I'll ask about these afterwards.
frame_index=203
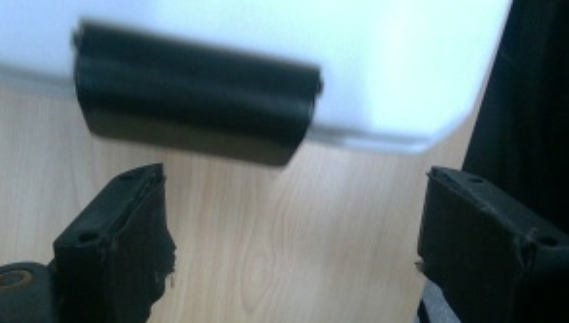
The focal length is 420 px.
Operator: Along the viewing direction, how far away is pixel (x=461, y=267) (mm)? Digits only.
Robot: 88
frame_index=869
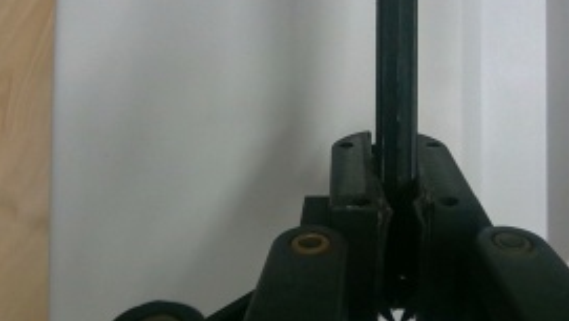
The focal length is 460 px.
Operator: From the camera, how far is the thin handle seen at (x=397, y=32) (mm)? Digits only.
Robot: 87
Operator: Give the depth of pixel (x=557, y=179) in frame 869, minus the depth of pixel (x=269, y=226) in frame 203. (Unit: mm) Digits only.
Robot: -111
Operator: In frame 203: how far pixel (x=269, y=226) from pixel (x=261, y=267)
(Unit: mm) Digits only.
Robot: 30
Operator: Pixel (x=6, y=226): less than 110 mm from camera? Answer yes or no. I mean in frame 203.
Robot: no
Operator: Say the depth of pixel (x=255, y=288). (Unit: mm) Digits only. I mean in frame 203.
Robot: 292
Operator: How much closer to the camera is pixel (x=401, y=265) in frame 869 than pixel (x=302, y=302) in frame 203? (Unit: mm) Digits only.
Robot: 211
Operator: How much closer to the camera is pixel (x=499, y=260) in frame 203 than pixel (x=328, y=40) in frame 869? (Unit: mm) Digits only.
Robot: 98
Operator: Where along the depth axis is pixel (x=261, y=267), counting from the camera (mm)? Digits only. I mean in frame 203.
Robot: 289
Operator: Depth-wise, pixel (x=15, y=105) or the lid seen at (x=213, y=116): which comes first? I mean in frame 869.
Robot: lid seen at (x=213, y=116)
